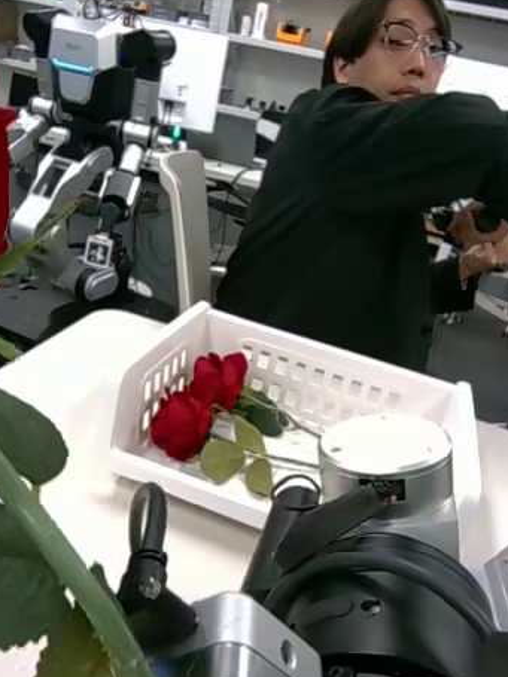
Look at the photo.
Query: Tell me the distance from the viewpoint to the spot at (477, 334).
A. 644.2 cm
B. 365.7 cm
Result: B.
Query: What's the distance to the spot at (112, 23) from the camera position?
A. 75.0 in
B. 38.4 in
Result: A.
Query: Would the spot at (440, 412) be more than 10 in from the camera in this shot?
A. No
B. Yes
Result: B.
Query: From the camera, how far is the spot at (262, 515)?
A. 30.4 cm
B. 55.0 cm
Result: B.
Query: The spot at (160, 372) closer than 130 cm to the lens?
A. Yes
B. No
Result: A.
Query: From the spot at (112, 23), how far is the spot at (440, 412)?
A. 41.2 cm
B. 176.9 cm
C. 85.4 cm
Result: B.
